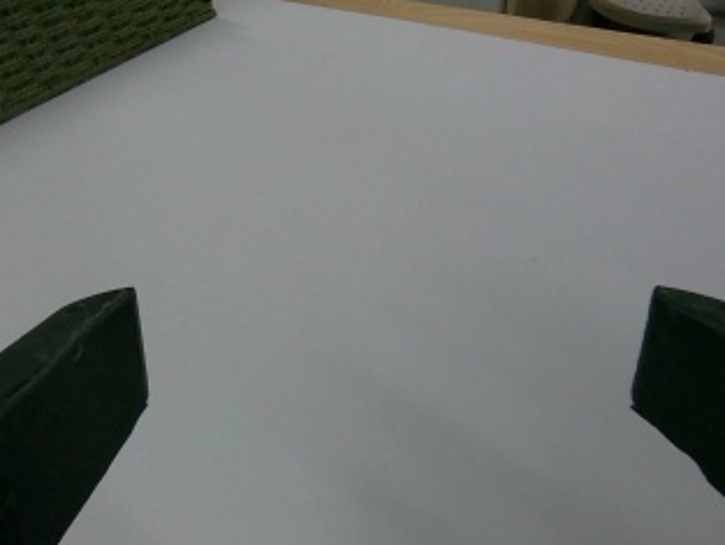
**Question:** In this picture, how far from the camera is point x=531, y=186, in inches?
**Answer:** 11.0

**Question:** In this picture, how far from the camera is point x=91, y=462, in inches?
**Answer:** 3.0

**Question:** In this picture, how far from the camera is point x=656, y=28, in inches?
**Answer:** 61.6

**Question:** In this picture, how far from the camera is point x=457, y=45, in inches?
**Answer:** 16.2

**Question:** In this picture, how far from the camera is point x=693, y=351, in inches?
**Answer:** 3.0

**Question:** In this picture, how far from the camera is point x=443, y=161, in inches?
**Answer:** 12.0

